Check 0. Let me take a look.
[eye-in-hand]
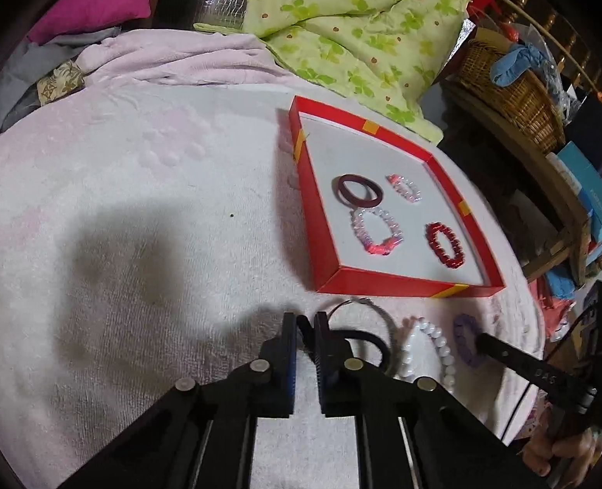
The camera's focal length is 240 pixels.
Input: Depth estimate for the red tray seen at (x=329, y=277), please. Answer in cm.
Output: 13.2
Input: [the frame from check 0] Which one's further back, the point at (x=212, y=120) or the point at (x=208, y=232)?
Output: point at (x=212, y=120)
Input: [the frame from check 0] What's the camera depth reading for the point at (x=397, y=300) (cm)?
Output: 16.9
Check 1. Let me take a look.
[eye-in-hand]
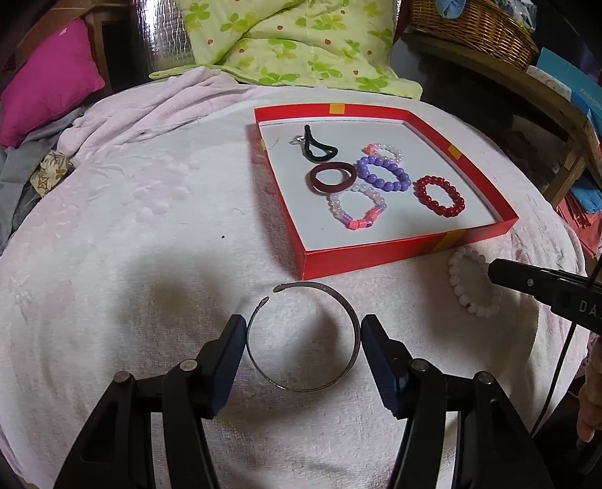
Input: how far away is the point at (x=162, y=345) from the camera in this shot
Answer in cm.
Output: 12.8
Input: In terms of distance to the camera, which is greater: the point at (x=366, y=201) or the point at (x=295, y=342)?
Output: point at (x=366, y=201)
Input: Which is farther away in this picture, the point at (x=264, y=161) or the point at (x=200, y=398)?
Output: point at (x=264, y=161)
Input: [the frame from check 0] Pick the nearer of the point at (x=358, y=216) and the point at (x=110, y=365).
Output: point at (x=110, y=365)
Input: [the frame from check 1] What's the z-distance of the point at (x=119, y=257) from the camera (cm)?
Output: 16.7
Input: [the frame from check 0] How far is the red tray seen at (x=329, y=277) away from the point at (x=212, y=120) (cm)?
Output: 21.3
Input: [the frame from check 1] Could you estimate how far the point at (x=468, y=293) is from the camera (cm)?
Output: 16.0
